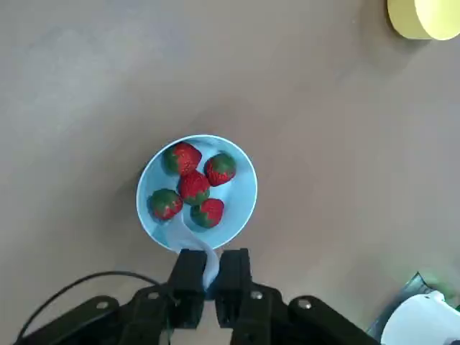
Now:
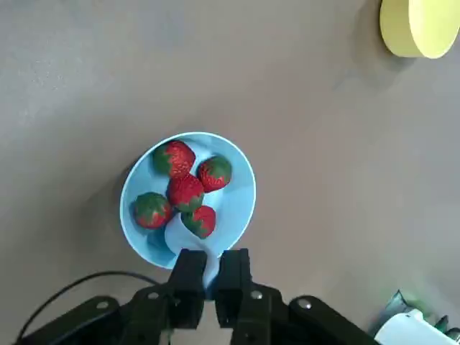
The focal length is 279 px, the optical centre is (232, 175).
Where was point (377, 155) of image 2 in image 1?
[389, 141]
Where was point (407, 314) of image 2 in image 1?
[427, 295]
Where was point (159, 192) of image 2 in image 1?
[171, 188]
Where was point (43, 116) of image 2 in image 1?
[71, 129]
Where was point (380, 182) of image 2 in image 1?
[393, 168]
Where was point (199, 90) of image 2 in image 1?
[203, 94]
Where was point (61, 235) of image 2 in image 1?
[92, 226]
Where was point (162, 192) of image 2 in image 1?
[174, 188]
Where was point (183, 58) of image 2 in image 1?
[187, 66]
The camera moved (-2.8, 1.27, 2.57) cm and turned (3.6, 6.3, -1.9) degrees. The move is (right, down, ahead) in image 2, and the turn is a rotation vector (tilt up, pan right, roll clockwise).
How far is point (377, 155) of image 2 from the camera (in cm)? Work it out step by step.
Match in image 1: (389, 141)
Lens distortion: small
Without the rotation = (389, 141) rotated by (-3.6, -6.3, 1.9) degrees = (351, 164)
Parallax in x = 351 - 377 = -26 px
Pixels from centre = 351 - 232 = 119 px
Depth = (focal length * move right - pixels from centre * move ahead) / parallax = (279 * (-2.8) - 119 * 2.57) / (-26) = (-781.2 - 305.83) / (-26) = -1087.03 / (-26) = 41.8 cm
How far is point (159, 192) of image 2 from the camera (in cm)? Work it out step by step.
Match in image 1: (171, 188)
Lens distortion: small
Without the rotation = (171, 188) rotated by (-3.6, -6.3, 1.9) degrees = (137, 204)
Parallax in x = 137 - 159 = -22 px
Pixels from centre = 137 - 232 = -95 px
Depth = (focal length * move right - pixels from centre * move ahead) / parallax = (279 * (-2.8) - (-95) * 2.57) / (-22) = (-781.2 - (-244.15)) / (-22) = -537.05 / (-22) = 24.4 cm
